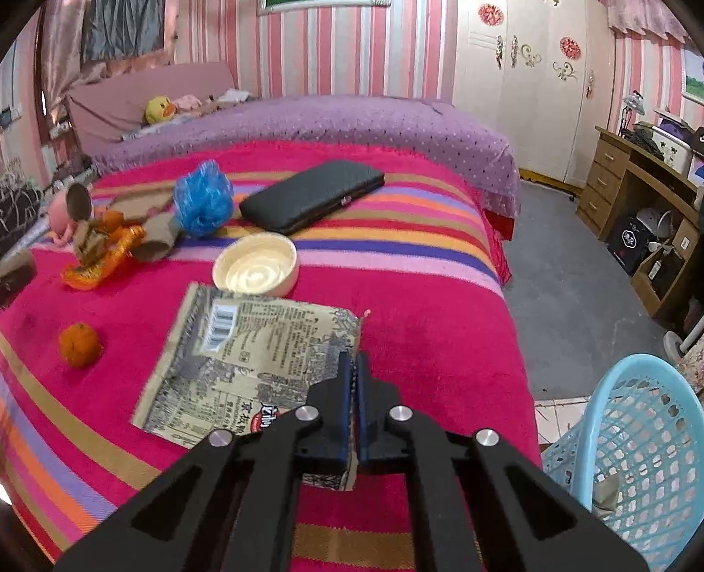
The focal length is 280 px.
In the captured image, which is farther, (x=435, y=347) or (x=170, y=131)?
(x=170, y=131)

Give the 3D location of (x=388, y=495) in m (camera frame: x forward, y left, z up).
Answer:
(0.094, -0.015, -0.089)

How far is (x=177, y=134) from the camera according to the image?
996mm

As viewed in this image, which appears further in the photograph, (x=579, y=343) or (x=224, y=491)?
(x=579, y=343)

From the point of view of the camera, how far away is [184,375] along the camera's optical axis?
12.4 centimetres

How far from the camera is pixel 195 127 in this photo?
107.7 cm

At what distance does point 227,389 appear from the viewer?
121 millimetres

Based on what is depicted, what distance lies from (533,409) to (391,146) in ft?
2.96

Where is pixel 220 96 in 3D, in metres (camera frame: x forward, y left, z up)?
(2.107, 1.326, 1.911)

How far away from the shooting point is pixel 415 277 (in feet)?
0.64

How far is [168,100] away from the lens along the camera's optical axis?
138.1 cm

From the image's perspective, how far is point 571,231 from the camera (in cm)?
136.8

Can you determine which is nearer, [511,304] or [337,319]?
[337,319]

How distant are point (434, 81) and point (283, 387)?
297.7 cm

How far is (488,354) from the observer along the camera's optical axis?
15.1cm

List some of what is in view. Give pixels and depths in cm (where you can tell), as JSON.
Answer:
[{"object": "white bowl", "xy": [256, 265], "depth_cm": 19.0}, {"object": "crumpled blue plastic bag", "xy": [203, 199], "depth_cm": 20.8}, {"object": "black wallet", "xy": [312, 195], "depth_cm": 26.4}, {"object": "flat beige printed wrapper", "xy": [242, 365], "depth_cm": 12.8}, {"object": "tangerine", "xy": [80, 344]}, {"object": "light-blue mesh basket", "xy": [637, 447]}]

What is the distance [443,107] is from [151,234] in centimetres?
176.7

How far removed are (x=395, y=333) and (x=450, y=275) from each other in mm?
71
